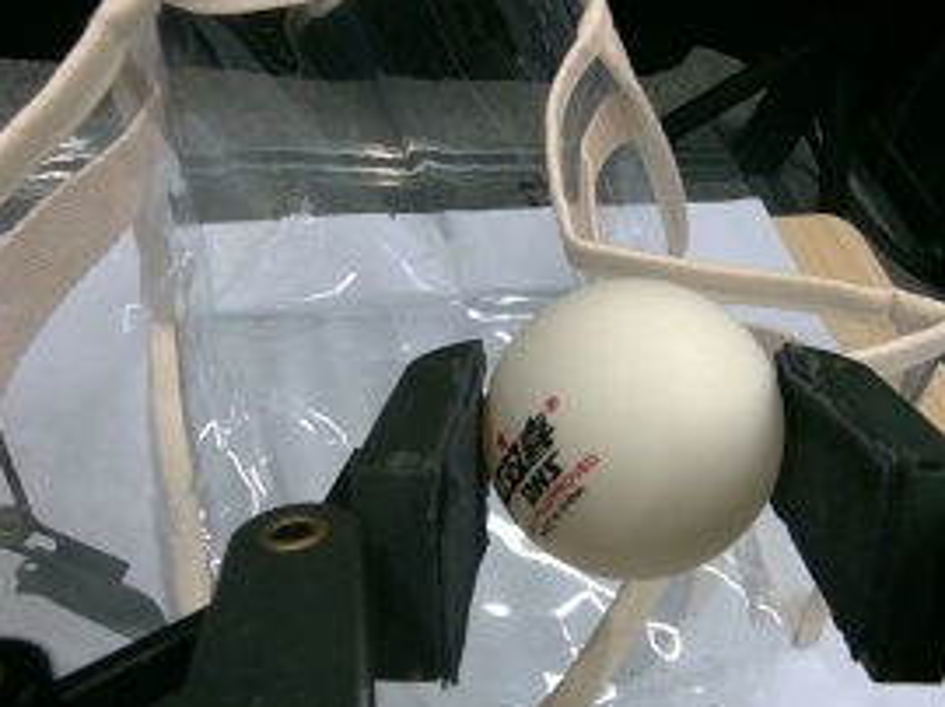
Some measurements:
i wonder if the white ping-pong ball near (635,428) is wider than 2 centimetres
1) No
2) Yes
2)
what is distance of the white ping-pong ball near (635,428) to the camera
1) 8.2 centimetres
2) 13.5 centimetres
1)
